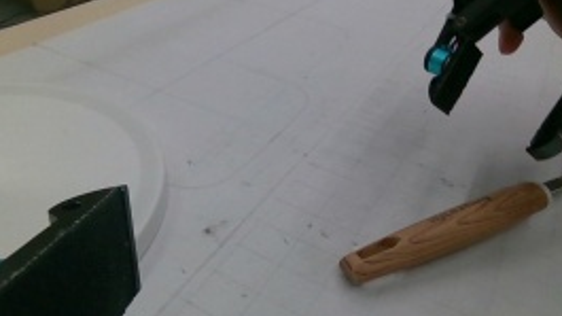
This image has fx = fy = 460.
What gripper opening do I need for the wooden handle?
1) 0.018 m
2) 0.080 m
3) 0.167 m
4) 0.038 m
1)
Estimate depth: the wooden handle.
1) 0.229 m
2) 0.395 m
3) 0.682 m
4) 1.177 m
1)
